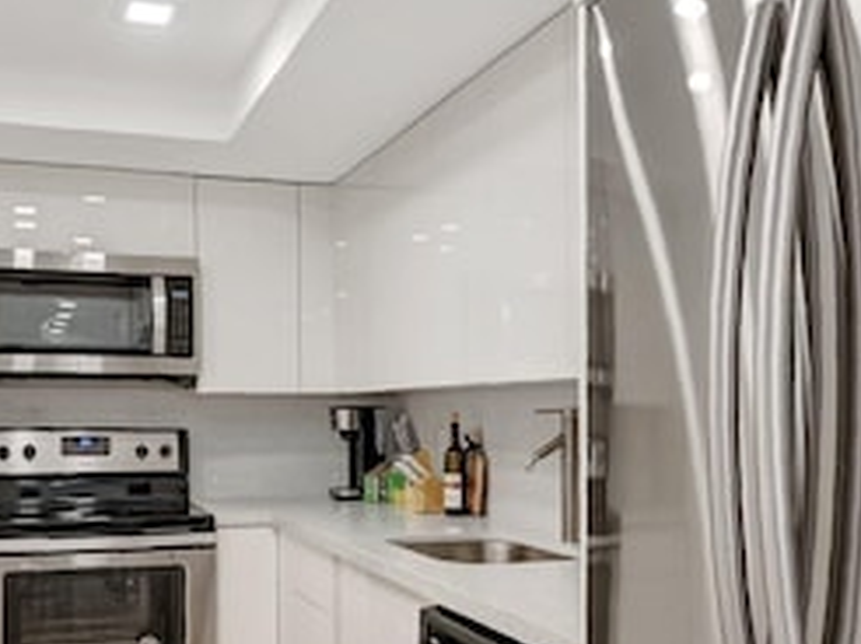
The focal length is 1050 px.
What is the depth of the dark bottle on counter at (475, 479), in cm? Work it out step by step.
Opposite edges: (475, 431), (477, 517)
Real size ≈ 28.4 cm
Apparent size = √((477 - 475)² + (517 - 431)²) = 86 px
Distance = focal length × real size / apparent size = 1050 × 28.4 / 86 = 346.7 cm
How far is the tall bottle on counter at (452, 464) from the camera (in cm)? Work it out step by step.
Opposite edges: (454, 413), (454, 515)
Real size ≈ 34.0 cm
Apparent size = 515 - 413 = 102 px
Distance = focal length × real size / apparent size = 1050 × 34.0 / 102 = 350.0 cm
